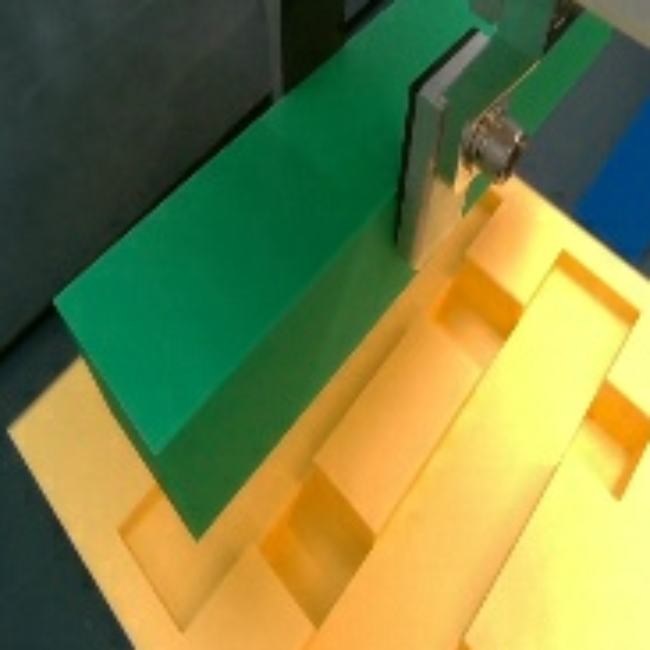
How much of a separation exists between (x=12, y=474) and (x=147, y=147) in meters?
0.15

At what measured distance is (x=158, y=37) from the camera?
32.9cm

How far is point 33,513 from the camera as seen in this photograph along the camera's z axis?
27.3 cm

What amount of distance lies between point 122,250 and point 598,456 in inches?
8.49

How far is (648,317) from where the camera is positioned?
245mm

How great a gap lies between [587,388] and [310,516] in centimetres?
12.7

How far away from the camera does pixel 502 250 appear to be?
0.856 feet

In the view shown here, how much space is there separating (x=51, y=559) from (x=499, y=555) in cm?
20.1

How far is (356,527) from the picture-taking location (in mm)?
227

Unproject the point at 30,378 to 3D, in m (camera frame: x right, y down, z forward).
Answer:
(-0.160, 0.021, 0.303)

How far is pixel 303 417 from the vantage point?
0.790 ft

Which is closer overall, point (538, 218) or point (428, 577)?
point (428, 577)

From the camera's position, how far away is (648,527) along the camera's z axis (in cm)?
21.0

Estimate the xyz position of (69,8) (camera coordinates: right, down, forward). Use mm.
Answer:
(-143, -133, 302)

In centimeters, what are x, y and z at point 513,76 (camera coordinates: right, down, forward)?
(3.5, -3.5, 10.1)

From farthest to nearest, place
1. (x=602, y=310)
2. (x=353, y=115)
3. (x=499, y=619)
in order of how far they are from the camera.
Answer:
1. (x=602, y=310)
2. (x=499, y=619)
3. (x=353, y=115)

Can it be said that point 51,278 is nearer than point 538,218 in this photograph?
No

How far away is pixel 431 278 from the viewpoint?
26.8cm

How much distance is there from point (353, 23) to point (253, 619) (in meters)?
0.33

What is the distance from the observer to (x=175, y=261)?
0.12m

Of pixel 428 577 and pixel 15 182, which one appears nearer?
pixel 428 577

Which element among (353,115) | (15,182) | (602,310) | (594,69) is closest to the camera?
(353,115)

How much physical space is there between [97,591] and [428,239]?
8.32 inches
